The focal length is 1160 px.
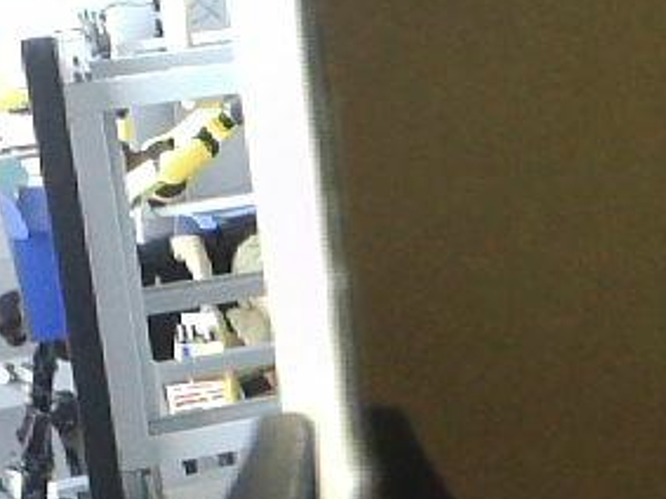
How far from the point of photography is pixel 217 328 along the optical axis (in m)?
3.878

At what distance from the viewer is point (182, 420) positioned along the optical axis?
2.081 meters

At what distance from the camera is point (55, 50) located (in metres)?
1.882

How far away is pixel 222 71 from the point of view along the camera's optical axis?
2.066 meters

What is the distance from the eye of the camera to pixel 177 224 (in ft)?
15.218

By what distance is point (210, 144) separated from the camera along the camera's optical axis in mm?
4017

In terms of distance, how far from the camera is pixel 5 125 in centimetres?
266.4

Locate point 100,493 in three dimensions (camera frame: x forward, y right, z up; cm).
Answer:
(197.1, -39.0, -40.7)

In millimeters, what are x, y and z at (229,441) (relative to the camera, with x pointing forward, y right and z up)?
(2154, -190, -352)

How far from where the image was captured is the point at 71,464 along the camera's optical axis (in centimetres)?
224.4

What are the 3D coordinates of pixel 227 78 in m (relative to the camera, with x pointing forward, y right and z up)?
(2.074, -0.190, 0.307)

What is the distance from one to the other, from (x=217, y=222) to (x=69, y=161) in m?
2.780

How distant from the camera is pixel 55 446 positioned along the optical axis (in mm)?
2316
